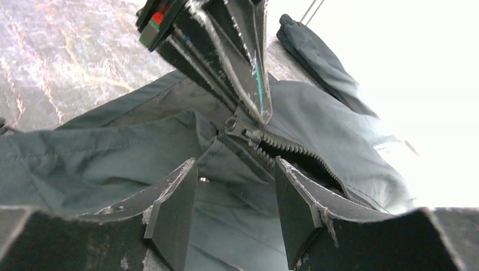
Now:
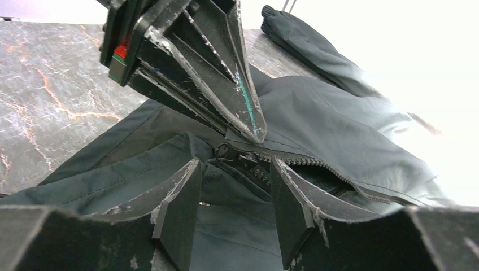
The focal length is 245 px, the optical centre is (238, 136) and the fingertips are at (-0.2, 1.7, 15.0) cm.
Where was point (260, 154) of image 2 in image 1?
[263, 135]
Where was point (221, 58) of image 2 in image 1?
[244, 42]
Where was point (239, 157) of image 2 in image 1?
[245, 133]
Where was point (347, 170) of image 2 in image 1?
[338, 172]
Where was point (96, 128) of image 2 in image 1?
[108, 94]
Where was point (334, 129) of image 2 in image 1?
[331, 132]
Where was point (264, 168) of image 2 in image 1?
[266, 150]
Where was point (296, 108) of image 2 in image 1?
[301, 104]
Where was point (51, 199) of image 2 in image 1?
[61, 145]
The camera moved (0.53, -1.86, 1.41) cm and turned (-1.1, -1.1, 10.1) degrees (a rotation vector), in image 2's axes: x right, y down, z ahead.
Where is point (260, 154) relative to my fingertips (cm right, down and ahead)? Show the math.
Match in image 1: (263, 135)
Lens distortion: small
Corrected for the turn = (263, 135) rotated by (1.1, 1.1, -10.1) degrees = (267, 126)
Disparity in y = 126 - 154 = -28 px
Pixels from centre = 126 - 136 = -10 px
Depth = (focal length × move down - pixels from centre × move ahead) / disparity = (245 × (-1.86) - (-10) × 1.41) / (-28) = (-455.7 - (-14.1)) / (-28) = -441.6 / (-28) = 15.8 cm
Right of the camera = (x - centre x) × depth / focal length = (260 - 238) × 15.8 / 245 = 1.4 cm
Down from the camera = (y - centre y) × depth / focal length = (154 - 136) × 15.8 / 245 = 1.2 cm
From the fingertips = (right, down, depth) - fingertips = (1.4, 1.2, 15.8) - (-0.2, 1.7, 15.0) = (1.6, -0.5, 0.8) cm
Would the fingertips close on that exact spot? maybe
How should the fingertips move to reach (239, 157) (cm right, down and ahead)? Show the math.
Match in image 1: (245, 133)
Lens distortion: small
Corrected for the turn = (245, 133) rotated by (1.1, 1.1, -10.1) degrees = (249, 127)
Disparity in y = 127 - 157 = -30 px
Pixels from centre = 127 - 136 = -9 px
Depth = (focal length × move down - pixels from centre × move ahead) / disparity = (245 × (-1.86) - (-9) × 1.41) / (-30) = (-455.7 - (-12.69)) / (-30) = -443.01 / (-30) = 14.8 cm
Right of the camera = (x - centre x) × depth / focal length = (239 - 238) × 14.8 / 245 = 0.1 cm
Down from the camera = (y - centre y) × depth / focal length = (157 - 136) × 14.8 / 245 = 1.3 cm
From the fingertips = (right, down, depth) - fingertips = (0.1, 1.3, 14.8) - (-0.2, 1.7, 15.0) = (0.3, -0.4, -0.2) cm
Would the fingertips close on that exact spot? yes
